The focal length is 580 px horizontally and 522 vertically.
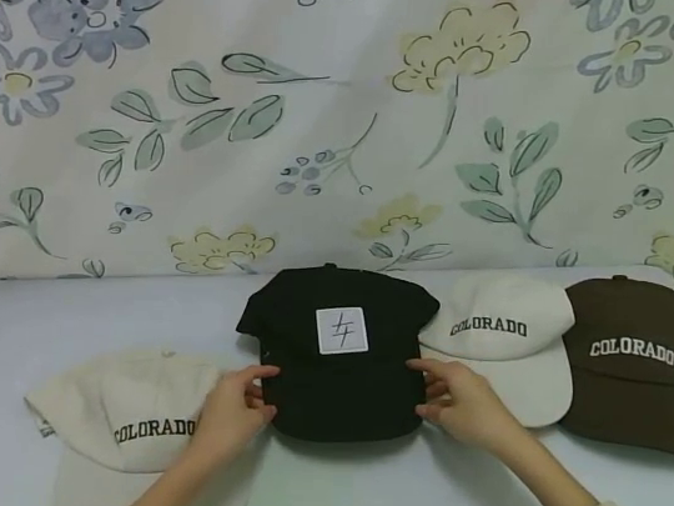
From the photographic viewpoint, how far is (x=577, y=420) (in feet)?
2.030

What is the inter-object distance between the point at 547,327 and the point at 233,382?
0.330 metres

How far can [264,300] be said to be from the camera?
0.670 meters

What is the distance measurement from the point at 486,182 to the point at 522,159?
4.9cm

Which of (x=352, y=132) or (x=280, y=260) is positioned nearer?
(x=352, y=132)

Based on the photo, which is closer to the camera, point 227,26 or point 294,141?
point 227,26

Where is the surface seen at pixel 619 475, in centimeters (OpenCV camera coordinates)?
(25.1, 21.8, 57.8)

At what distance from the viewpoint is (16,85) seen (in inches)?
20.07

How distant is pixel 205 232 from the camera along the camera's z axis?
2.349 feet

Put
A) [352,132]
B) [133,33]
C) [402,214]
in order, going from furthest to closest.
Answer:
[402,214] → [352,132] → [133,33]

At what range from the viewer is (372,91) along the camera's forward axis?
1.894ft

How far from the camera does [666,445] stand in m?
0.606

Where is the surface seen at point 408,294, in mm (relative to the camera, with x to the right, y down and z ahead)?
(78, 50, 674)

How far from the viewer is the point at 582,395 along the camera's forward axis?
63.4cm

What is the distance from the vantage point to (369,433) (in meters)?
0.597

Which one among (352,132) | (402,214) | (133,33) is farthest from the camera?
(402,214)

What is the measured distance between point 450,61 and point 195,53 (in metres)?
0.251

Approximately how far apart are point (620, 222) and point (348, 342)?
411 mm

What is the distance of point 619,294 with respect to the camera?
0.703 m

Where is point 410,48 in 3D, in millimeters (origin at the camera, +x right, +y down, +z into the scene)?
(70, -220, 547)

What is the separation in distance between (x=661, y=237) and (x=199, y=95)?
2.037 feet

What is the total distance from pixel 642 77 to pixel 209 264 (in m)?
0.555

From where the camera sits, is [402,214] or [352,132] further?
[402,214]
